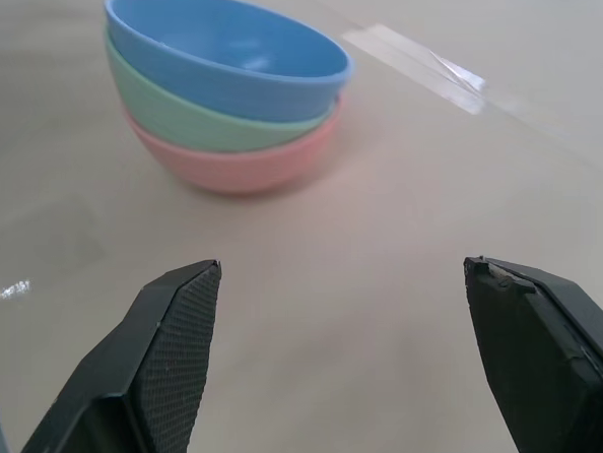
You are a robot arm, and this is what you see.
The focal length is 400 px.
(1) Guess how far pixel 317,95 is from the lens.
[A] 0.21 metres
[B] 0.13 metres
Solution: [A]
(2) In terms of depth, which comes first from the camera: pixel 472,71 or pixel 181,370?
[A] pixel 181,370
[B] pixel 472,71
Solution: [A]
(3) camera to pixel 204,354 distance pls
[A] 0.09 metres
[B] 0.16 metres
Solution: [A]
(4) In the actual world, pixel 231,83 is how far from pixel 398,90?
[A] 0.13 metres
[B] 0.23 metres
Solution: [B]
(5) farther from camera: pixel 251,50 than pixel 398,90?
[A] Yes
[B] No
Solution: [B]
